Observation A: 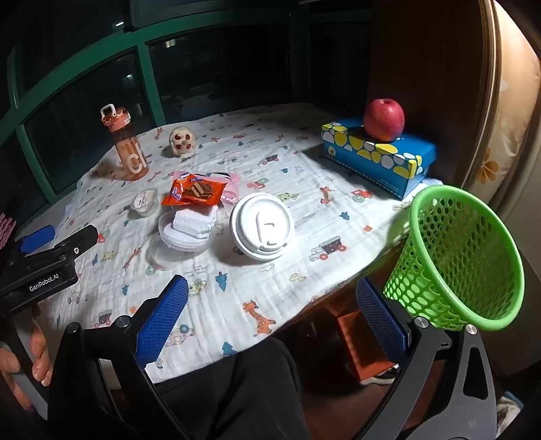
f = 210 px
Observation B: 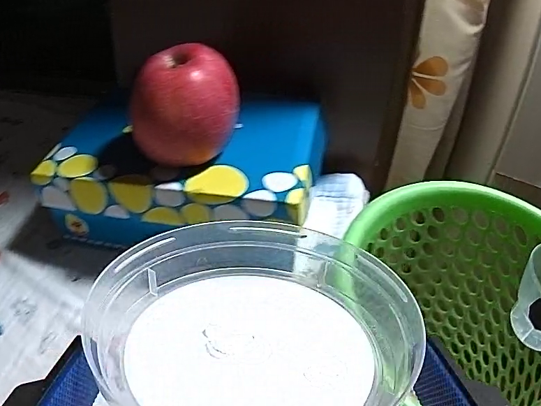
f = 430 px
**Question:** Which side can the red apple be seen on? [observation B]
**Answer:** left

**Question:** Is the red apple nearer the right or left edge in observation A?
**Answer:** right

